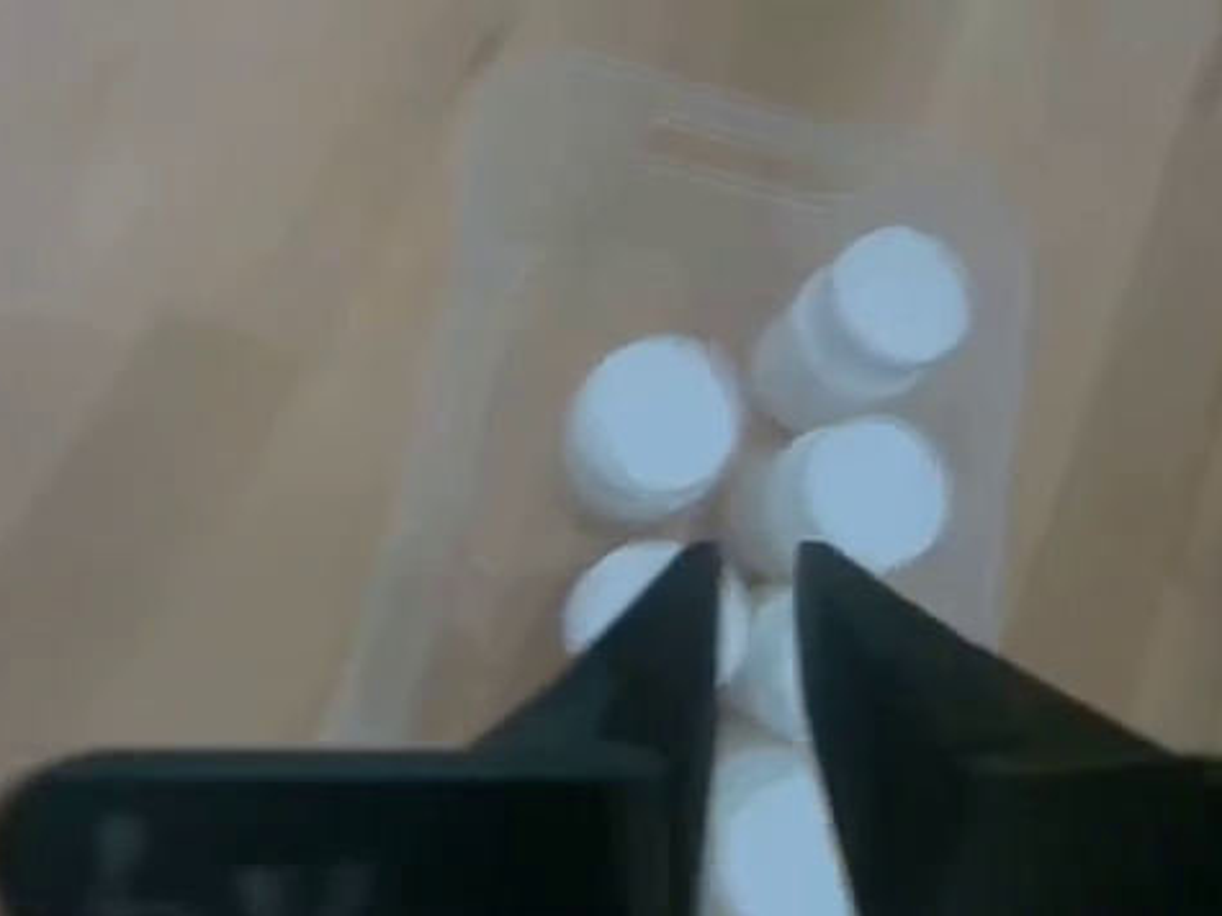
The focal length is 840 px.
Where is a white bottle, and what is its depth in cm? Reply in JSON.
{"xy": [878, 320], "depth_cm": 19.7}
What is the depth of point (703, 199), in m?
0.275
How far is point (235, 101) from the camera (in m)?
0.254
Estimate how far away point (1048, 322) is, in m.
0.290
